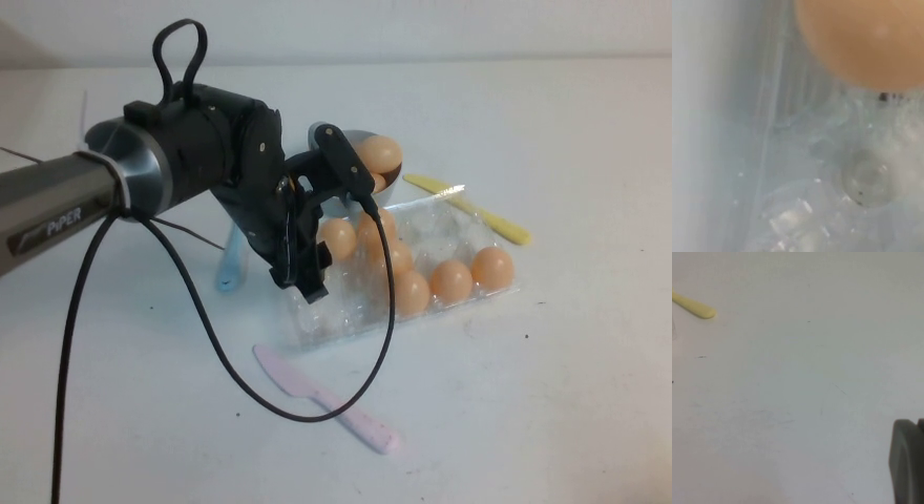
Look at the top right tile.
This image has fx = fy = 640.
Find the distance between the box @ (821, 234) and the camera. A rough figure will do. It's roughly 0.20m from the lens.
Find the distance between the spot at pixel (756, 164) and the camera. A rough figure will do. It's roughly 0.21m from the lens.
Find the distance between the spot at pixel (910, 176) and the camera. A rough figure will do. It's roughly 0.19m from the lens.
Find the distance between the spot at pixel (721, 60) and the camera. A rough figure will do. It's roughly 0.21m from the lens.
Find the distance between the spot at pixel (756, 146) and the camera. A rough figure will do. It's roughly 0.21m from the lens.
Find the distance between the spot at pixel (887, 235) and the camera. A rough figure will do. It's roughly 0.20m from the lens.
